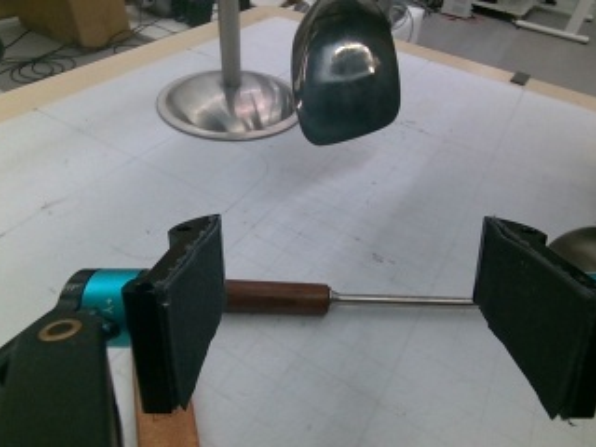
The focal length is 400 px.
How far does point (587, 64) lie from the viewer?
90.59 inches

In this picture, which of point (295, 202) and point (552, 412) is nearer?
point (552, 412)

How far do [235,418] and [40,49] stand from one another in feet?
7.252

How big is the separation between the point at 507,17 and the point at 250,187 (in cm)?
324.0

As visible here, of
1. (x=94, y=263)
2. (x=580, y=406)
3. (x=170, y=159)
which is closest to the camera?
(x=580, y=406)

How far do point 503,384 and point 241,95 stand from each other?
1.093 feet

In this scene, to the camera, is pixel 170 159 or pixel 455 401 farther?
pixel 170 159

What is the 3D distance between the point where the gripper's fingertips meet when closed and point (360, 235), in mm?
177

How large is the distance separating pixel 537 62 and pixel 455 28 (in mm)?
583

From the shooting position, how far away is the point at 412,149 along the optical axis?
37.6 cm

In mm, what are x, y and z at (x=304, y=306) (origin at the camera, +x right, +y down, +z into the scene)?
(4, 47, 227)

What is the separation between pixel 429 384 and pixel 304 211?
14.6cm

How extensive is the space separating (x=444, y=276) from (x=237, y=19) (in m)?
0.278

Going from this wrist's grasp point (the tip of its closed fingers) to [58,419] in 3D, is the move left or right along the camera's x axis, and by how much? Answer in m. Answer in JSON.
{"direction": "left", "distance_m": 0.042}

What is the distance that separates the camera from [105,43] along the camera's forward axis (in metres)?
1.901

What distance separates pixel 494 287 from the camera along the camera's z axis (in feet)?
0.307

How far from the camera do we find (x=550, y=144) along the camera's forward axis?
406 millimetres

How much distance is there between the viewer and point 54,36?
1911mm

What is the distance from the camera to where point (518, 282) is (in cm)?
8.4

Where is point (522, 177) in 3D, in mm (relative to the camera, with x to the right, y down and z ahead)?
(204, -41, 359)

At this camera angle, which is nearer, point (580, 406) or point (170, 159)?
point (580, 406)

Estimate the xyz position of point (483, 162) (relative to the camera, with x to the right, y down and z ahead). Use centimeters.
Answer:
(17.3, -5.6, 37.0)

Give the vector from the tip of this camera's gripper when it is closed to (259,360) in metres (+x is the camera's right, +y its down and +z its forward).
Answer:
(-0.034, 0.066, 0.100)

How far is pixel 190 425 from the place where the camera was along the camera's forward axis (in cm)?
17.9

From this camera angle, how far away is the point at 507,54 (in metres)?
2.308

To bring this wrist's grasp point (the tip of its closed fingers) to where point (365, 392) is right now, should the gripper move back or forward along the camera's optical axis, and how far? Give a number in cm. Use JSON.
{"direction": "forward", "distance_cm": 9.2}

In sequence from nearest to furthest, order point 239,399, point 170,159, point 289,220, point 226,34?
1. point 239,399
2. point 289,220
3. point 170,159
4. point 226,34
